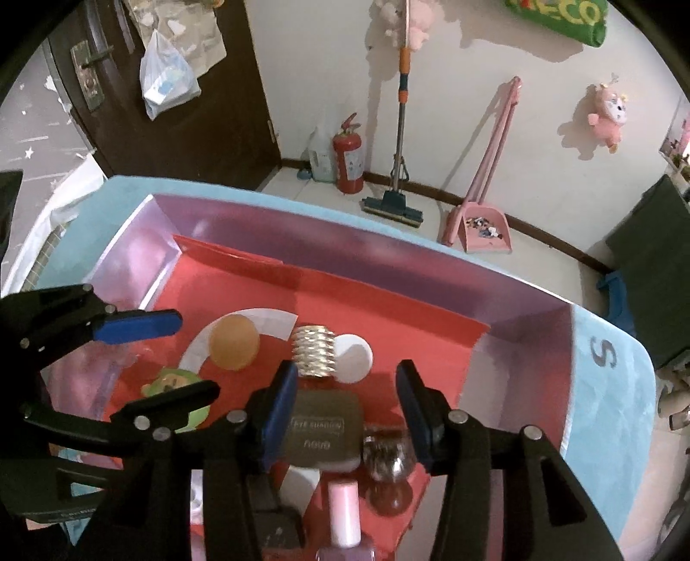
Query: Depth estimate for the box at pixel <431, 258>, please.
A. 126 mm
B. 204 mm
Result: A
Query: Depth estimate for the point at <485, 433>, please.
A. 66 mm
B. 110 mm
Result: A
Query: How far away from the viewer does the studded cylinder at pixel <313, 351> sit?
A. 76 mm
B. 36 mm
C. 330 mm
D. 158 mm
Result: D
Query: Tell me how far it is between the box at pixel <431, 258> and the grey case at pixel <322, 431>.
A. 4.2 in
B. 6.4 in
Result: A
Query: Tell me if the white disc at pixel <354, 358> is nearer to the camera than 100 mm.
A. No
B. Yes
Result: A
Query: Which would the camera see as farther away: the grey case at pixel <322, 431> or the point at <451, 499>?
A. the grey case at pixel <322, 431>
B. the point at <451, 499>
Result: A
